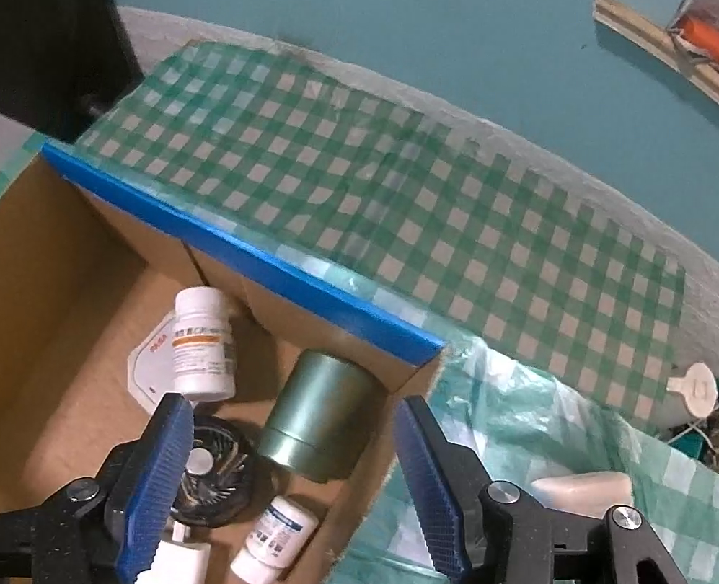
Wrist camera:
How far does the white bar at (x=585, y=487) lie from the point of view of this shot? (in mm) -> roughly 215 millimetres
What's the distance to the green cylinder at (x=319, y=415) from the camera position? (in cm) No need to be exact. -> roughly 21 centimetres
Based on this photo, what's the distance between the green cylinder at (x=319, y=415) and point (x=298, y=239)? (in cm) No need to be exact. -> roughly 48 centimetres
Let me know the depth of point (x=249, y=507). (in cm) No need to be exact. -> roughly 23 centimetres
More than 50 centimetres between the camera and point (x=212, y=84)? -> yes
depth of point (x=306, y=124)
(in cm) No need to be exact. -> roughly 77 centimetres
